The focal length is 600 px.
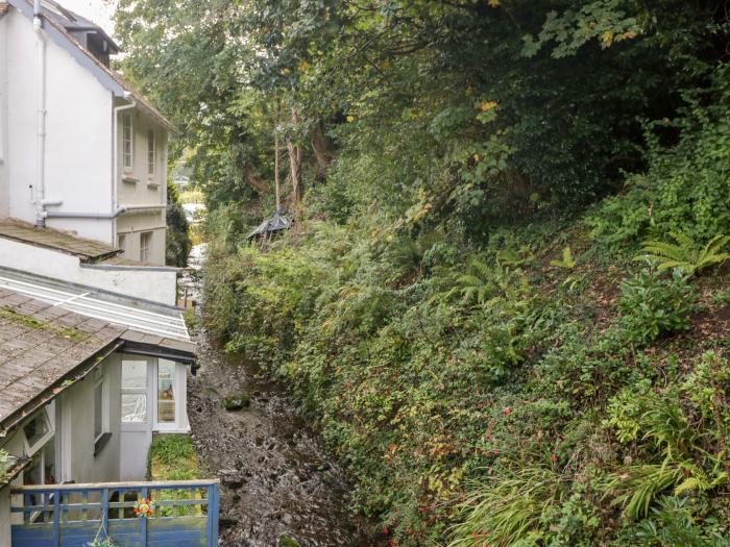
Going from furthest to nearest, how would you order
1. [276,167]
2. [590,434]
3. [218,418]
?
[276,167], [218,418], [590,434]

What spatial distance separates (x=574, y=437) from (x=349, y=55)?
27.7 feet

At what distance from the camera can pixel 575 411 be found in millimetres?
7664

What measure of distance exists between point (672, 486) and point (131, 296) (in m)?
10.4

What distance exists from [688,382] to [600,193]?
581 cm

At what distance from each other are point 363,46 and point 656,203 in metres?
6.25

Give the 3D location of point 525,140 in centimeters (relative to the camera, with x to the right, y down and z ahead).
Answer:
(292, -243, 1094)

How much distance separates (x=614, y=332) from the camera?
26.1 ft

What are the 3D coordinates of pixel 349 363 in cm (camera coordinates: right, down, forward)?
(-34, 204, 1369)

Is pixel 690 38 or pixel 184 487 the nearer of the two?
pixel 184 487

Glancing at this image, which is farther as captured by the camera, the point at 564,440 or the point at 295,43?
the point at 295,43

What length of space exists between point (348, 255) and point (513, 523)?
10668 millimetres

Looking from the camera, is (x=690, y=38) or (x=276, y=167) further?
(x=276, y=167)

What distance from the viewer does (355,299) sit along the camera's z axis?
13.8 m

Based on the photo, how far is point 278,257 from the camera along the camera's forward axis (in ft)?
65.0

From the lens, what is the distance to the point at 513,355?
893 centimetres

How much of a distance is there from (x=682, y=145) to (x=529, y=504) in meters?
6.50

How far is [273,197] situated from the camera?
103 feet

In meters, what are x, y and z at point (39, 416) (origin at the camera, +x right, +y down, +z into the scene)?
(-4.02, 1.76, 7.41)

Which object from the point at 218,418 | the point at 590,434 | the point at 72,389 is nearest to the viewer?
the point at 590,434

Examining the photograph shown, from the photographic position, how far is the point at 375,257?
52.3 ft

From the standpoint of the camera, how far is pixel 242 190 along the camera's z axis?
33.4 metres

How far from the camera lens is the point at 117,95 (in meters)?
15.0
